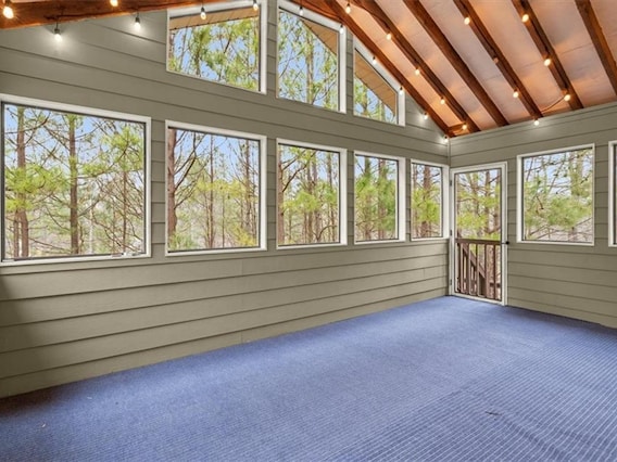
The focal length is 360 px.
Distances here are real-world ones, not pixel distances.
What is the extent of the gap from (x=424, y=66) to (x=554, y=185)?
90.9 inches

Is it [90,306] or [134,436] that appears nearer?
[134,436]

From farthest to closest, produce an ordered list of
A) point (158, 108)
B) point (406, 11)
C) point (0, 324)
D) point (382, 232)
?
point (382, 232) > point (406, 11) > point (158, 108) > point (0, 324)

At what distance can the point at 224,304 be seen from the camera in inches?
139

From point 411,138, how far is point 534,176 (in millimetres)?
1709

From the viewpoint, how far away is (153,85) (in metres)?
3.11

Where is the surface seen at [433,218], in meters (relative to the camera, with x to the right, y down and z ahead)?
(1.98, -0.20, 5.77)

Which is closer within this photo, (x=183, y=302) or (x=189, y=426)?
(x=189, y=426)

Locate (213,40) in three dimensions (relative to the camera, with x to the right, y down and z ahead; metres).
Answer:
(-0.96, -1.93, 3.59)

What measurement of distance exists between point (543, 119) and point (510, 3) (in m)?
1.74

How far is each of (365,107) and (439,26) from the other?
1224 mm

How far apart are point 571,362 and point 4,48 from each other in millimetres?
5145

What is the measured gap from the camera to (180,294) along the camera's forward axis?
3259 mm

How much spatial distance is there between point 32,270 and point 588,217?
5.80 meters

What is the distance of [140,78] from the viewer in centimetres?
304

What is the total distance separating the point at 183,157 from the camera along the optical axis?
3368 millimetres

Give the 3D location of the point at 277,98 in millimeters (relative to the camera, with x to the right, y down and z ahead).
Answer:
(-342, -1452, 3902)

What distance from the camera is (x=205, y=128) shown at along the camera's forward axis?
11.2 feet

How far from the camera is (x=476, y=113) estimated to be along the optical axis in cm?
529

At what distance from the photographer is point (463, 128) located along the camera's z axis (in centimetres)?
560

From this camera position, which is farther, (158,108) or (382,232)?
(382,232)

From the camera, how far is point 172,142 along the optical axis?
3298mm

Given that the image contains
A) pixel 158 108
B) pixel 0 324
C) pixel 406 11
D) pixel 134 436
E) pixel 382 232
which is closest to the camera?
pixel 134 436
